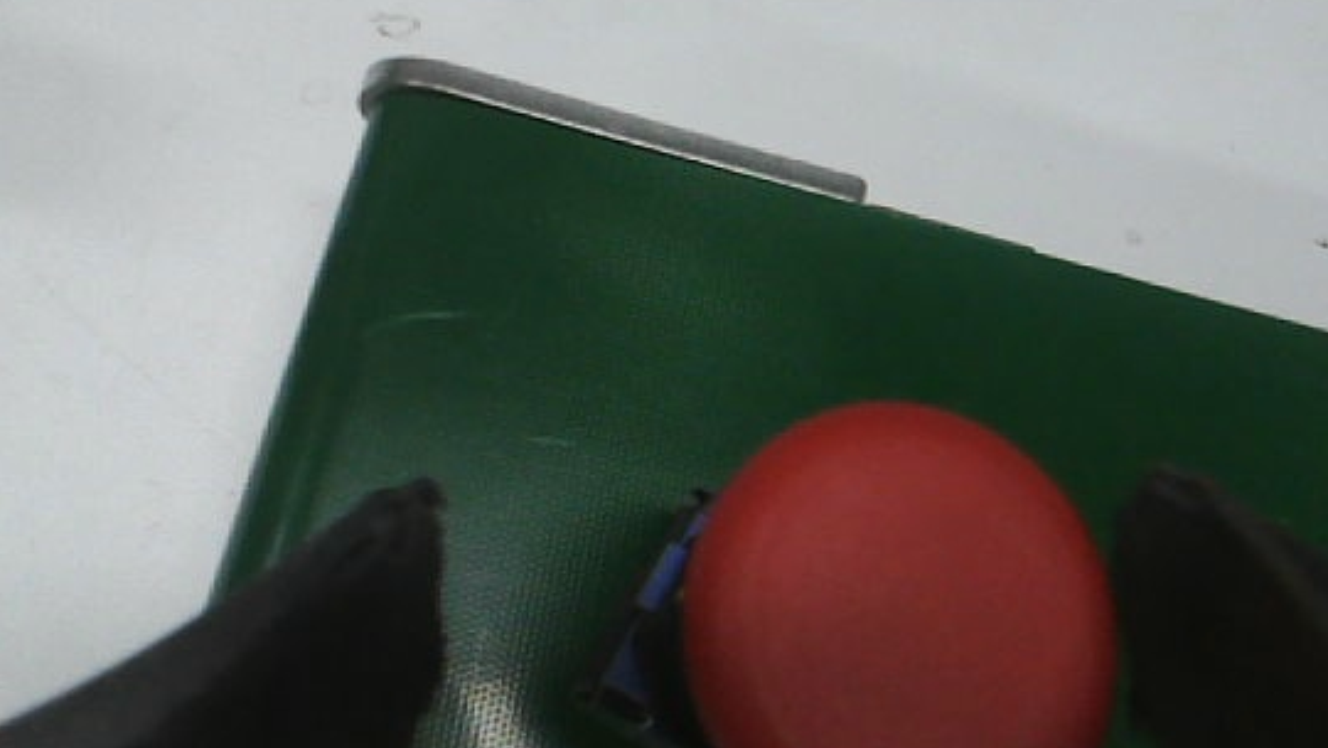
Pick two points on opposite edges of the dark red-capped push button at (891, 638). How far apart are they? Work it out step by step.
True span ≈ 3.8 cm
Edge pixels: (684, 638), (1112, 638)
Apparent span = 1112 − 684 = 428 px
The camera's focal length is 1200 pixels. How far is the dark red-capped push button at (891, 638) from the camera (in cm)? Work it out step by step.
Distance = focal length × true span / apparent span = 1200 × 3.8 / 428 = 10.7 cm
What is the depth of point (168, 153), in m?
0.241
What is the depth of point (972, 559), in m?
0.107
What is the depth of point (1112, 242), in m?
0.298
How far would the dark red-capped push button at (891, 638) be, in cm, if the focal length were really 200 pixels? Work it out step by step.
Distance = focal length × true span / apparent span = 200 × 3.8 / 428 = 1.8 cm
